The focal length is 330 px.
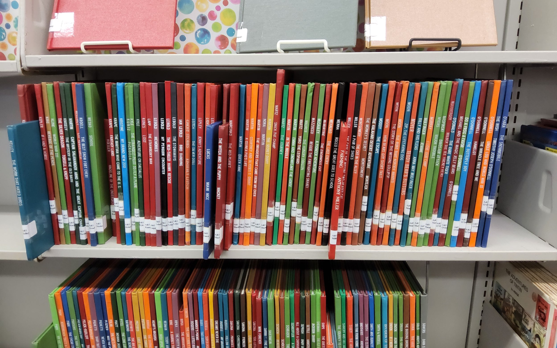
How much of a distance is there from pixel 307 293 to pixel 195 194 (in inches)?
15.0

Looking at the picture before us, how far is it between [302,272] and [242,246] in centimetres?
24

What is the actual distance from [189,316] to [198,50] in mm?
750

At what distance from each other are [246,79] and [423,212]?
66 centimetres

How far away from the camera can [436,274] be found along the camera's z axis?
118cm

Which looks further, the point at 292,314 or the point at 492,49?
the point at 492,49

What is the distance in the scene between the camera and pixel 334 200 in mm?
720

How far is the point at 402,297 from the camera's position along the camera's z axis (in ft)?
2.73

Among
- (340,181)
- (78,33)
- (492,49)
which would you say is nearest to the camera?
(340,181)

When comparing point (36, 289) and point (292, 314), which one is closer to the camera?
point (292, 314)

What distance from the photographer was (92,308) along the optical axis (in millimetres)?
851

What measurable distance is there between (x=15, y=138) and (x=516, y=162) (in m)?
1.27

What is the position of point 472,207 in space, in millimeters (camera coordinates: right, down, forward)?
(463, 80, 778)

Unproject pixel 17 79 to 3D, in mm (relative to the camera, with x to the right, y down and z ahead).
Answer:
(-878, -319, 1096)

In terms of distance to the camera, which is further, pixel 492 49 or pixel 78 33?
pixel 492 49

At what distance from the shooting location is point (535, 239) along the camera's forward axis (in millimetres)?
838

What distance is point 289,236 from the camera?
813 millimetres

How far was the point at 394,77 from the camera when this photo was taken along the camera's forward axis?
1022 mm

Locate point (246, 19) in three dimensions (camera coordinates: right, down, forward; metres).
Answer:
(-0.08, -0.40, 0.85)

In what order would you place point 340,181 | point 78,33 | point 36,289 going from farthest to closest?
point 36,289 → point 78,33 → point 340,181

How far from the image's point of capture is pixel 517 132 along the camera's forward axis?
1.05m

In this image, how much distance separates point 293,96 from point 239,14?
0.31 m

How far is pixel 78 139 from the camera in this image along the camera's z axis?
0.76 m
